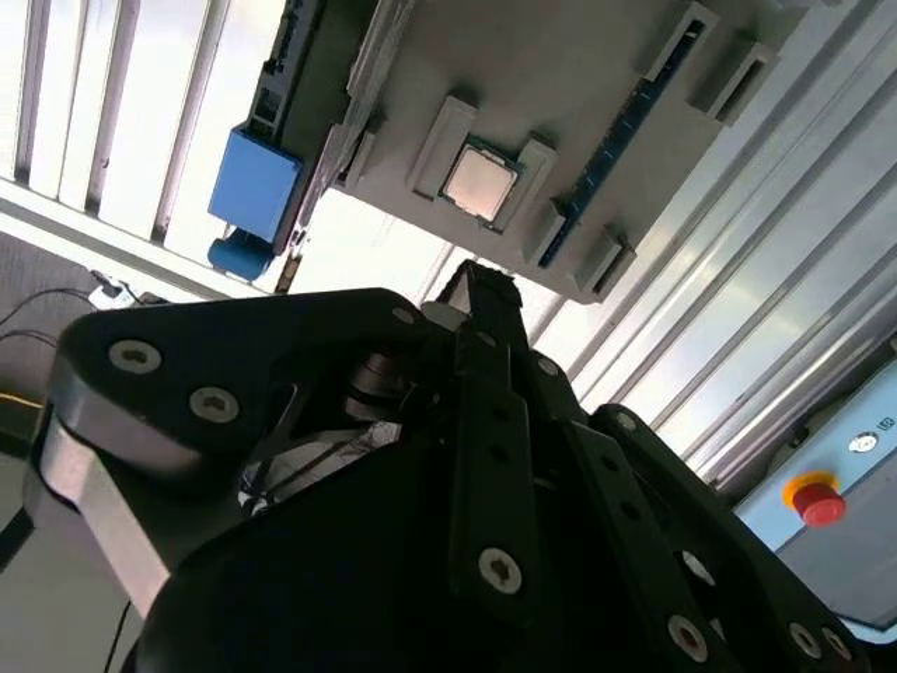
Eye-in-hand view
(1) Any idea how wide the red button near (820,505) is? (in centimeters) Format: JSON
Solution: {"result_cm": 3.1}
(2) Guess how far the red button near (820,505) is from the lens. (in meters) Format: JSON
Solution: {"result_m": 0.366}
